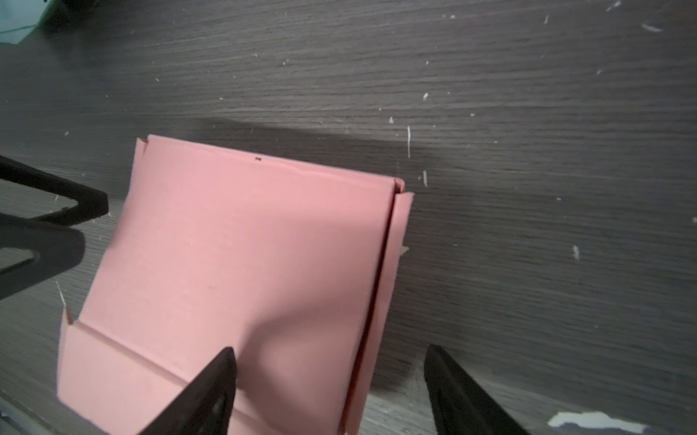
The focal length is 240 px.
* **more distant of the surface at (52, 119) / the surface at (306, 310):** surface at (52, 119)
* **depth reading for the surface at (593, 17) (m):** 0.11
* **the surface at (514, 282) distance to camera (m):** 0.12
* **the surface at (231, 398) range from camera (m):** 0.09
